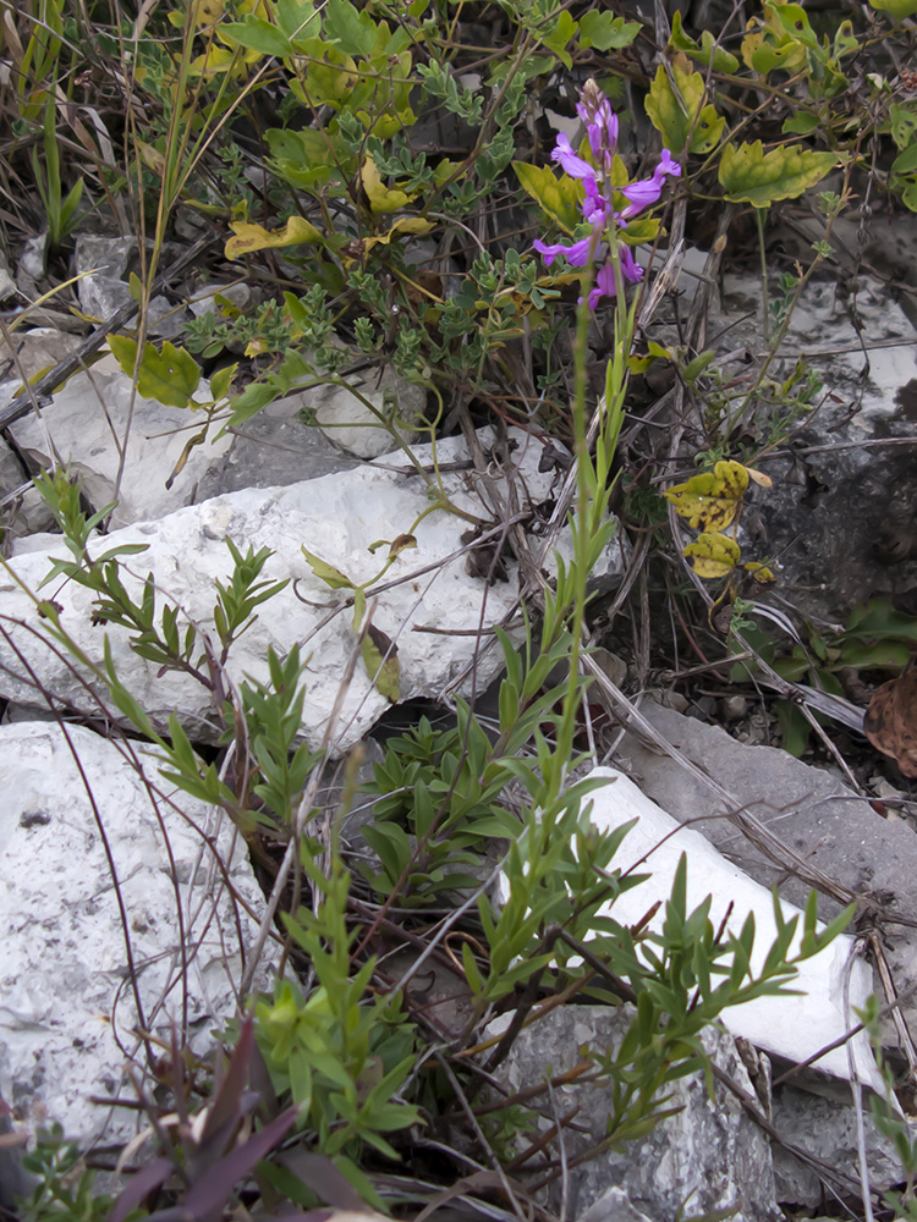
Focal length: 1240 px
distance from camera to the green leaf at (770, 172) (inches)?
Depth: 15.6 inches.

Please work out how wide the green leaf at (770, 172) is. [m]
roughly 0.020 metres

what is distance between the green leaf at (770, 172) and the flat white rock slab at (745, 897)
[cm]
Close to 22.8 centimetres.

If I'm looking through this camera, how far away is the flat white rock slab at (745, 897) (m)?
The flat white rock slab at (745, 897) sits about 0.336 metres away.

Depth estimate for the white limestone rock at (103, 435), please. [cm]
42.6 centimetres.

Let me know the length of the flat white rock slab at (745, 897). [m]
Best guess, 0.116 metres.

